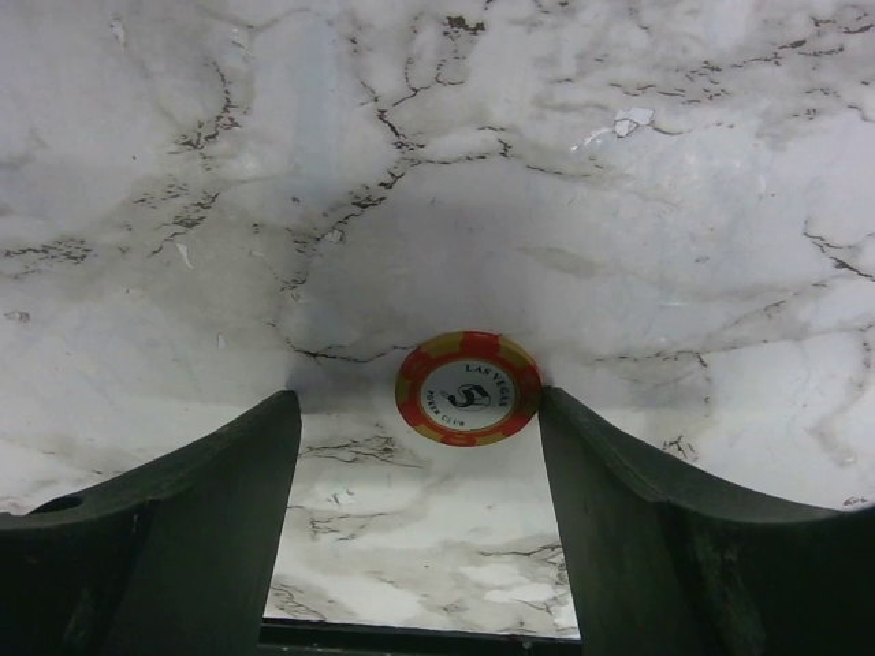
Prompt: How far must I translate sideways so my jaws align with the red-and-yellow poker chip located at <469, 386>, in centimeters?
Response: Right by 1.4 centimeters

